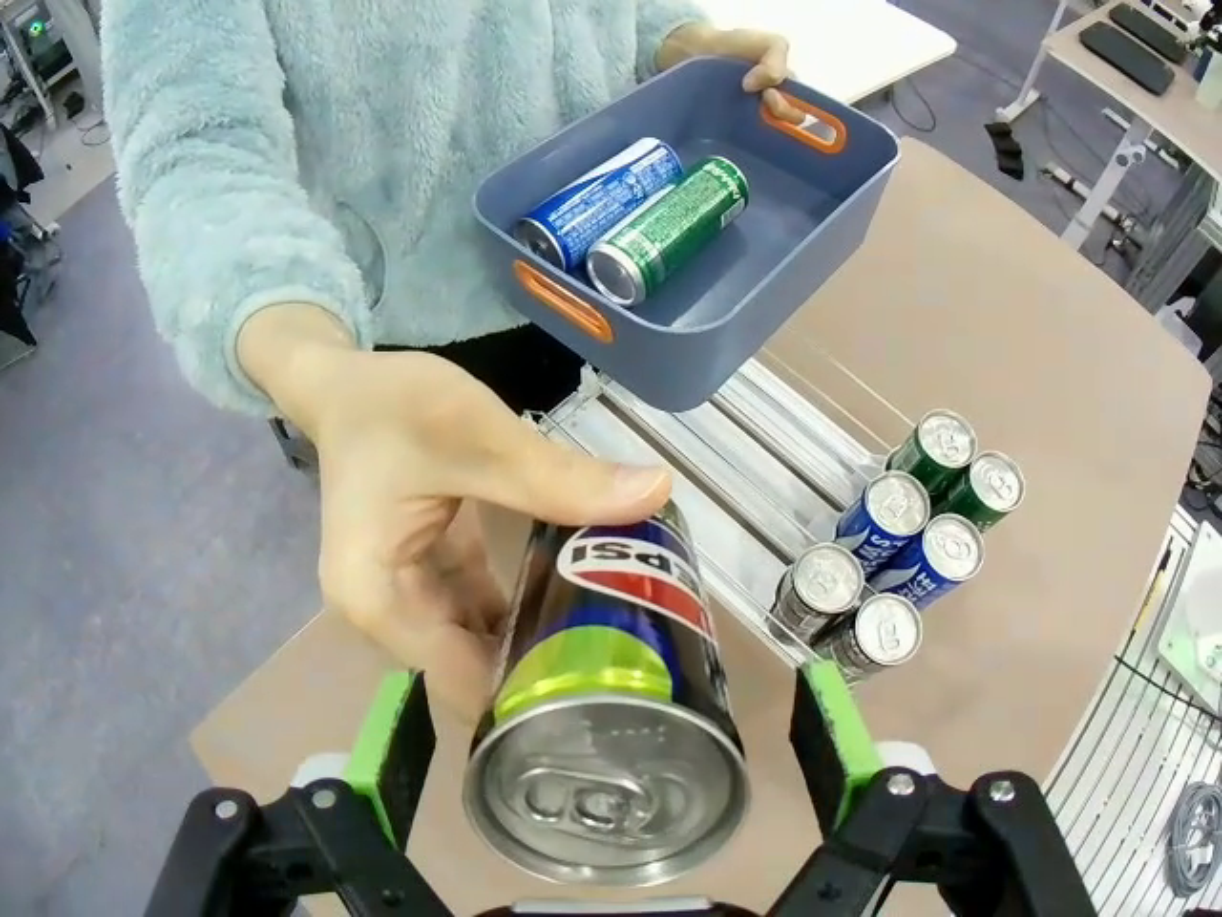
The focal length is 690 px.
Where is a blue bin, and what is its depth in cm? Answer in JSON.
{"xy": [816, 180], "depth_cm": 51.5}
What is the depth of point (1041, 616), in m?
0.576
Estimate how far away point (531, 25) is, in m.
0.447
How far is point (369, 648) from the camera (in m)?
0.562
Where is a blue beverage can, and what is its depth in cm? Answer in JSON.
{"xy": [888, 514], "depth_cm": 47.2}
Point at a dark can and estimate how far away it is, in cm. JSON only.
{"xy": [608, 768], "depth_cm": 11.2}
